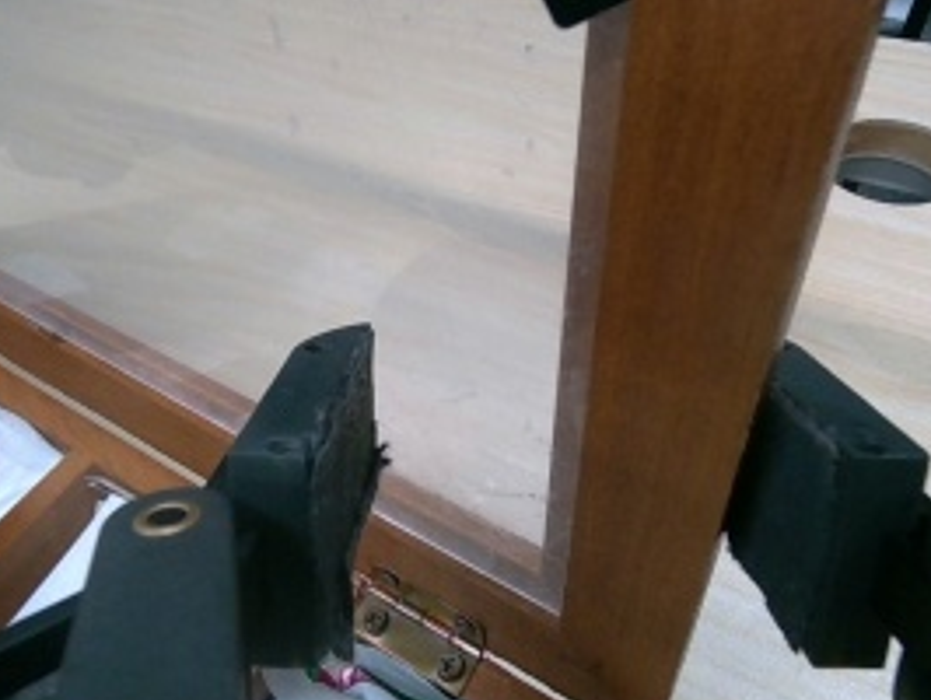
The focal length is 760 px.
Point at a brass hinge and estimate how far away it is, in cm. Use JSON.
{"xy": [407, 621], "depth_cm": 13.6}
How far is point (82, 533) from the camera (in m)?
0.164
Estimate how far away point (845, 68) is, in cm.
5.2
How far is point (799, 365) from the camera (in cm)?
8.3
